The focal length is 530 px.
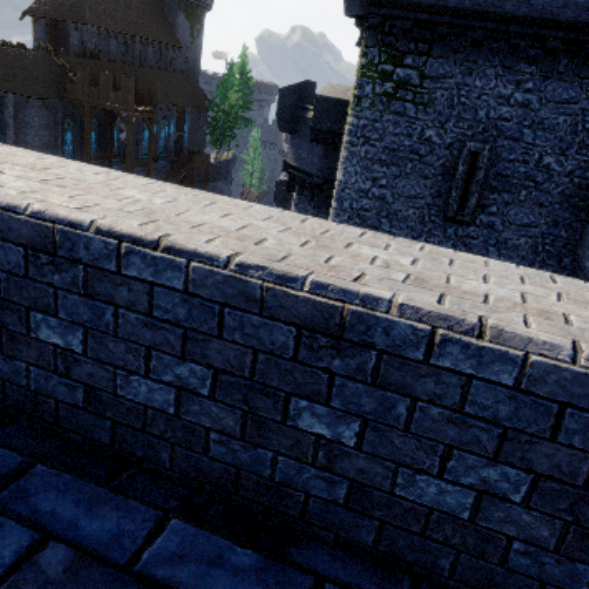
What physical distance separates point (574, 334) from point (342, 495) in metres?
0.98

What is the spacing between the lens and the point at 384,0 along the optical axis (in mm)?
15103

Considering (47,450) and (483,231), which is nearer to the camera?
(47,450)

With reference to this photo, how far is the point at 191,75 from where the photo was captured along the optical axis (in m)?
62.6

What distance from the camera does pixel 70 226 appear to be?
2.03 m

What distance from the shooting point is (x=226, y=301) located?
1877 millimetres

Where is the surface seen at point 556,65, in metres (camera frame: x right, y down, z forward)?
(7.26, -6.33, 14.54)

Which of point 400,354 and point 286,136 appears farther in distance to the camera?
point 286,136

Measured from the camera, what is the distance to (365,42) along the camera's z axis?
1588 cm

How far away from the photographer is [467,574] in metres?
1.87

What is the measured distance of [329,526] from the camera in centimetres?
201

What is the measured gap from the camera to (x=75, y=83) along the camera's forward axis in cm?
4120

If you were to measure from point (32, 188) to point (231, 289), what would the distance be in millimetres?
1125

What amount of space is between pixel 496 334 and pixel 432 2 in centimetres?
1576

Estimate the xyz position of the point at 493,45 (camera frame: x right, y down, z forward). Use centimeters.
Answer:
(565, -704, 1492)

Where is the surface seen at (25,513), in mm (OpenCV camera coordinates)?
(-990, 809, 1979)

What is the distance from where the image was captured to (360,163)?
17.1 metres

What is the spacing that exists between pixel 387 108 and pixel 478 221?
4498 mm

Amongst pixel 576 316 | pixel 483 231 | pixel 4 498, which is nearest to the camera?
pixel 576 316

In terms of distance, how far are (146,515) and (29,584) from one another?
0.44 metres

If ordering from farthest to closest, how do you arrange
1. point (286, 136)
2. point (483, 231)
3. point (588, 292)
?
1. point (286, 136)
2. point (483, 231)
3. point (588, 292)

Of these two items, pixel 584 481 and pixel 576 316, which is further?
pixel 576 316

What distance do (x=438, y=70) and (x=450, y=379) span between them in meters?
16.0
